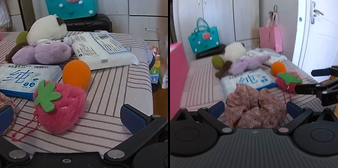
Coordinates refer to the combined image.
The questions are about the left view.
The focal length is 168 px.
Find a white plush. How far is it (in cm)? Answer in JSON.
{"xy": [46, 29], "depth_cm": 31.2}
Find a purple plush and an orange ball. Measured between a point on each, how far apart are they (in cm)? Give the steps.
Purple plush: pixel (43, 53), depth ≈ 26.2 cm
Orange ball: pixel (76, 75), depth ≈ 21.7 cm
Offset across the image ≈ 5.9 cm
Depth offset = 26.2 - 21.7 = 4.5 cm
Straight-line distance = √(offset across the image² + depth offset²) = √(5.9² + 4.5²) = 7.4 cm
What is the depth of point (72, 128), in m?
0.177
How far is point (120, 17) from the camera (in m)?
1.104
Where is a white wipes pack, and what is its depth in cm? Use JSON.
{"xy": [102, 50], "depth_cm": 28.3}
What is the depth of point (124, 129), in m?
0.166
